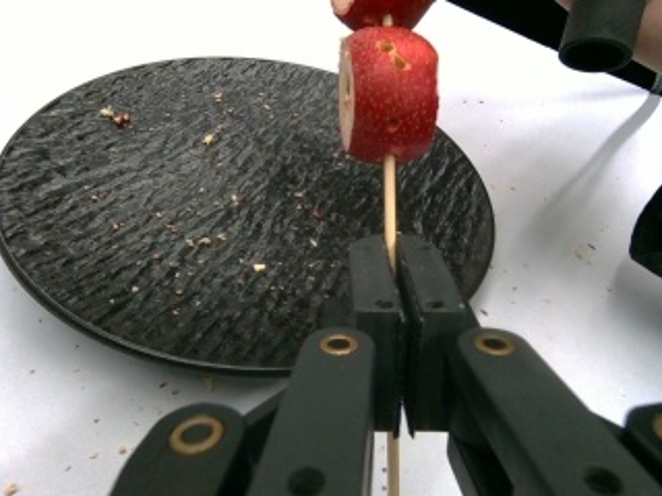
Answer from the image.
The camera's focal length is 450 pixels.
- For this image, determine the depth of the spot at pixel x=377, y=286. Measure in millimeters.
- 86 millimeters from the camera.
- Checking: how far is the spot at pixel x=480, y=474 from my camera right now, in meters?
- I'd say 0.067 meters.
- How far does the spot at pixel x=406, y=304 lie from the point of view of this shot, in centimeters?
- Depth: 8.6 centimeters.
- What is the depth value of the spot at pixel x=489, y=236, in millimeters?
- Roughly 194 millimeters.
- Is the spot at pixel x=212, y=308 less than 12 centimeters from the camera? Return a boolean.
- false
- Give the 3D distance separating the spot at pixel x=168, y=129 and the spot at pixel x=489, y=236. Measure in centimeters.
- About 16.3 centimeters, straight-line.
